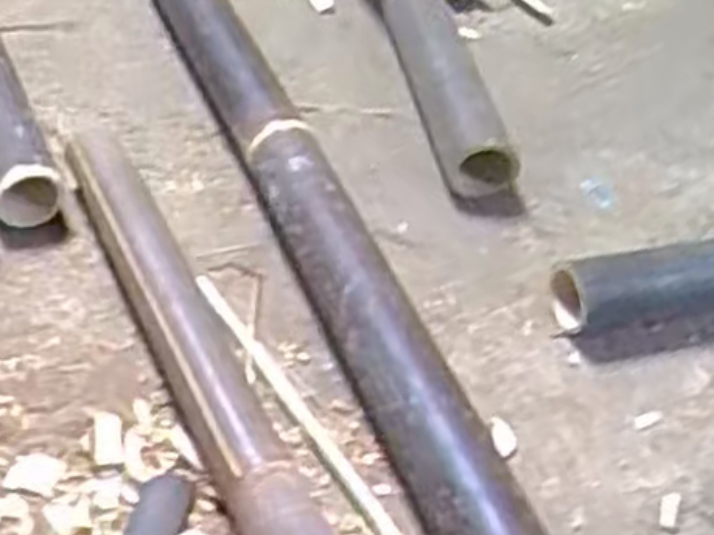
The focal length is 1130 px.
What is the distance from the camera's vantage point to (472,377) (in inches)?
35.31

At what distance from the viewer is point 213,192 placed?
1.02 m

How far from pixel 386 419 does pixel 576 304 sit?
0.714 ft

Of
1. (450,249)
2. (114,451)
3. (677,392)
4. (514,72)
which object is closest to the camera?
(114,451)

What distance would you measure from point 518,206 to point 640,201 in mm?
129

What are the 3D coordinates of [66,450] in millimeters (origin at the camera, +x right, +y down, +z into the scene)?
(-207, 131, 797)

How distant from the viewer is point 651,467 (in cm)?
85.1

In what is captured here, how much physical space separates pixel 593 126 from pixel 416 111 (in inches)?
7.07

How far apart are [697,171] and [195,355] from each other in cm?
55.1

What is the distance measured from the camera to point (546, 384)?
896 millimetres

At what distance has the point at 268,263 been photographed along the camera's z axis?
0.96m

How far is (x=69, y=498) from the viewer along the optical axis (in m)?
0.77

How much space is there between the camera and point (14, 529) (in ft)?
2.44

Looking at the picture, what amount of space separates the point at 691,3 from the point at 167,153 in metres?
0.64

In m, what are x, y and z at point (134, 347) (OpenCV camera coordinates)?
(-0.174, 0.063, 0.876)

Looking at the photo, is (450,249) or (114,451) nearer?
(114,451)

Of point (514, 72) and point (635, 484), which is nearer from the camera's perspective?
point (635, 484)

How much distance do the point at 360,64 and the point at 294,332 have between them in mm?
389

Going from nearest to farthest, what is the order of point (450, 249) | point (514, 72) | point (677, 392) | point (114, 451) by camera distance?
1. point (114, 451)
2. point (677, 392)
3. point (450, 249)
4. point (514, 72)

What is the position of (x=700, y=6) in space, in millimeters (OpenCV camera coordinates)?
(386, -294, 1304)

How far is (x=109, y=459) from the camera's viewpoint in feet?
2.61

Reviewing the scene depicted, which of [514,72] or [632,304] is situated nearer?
[632,304]

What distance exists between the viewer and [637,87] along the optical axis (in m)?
1.22
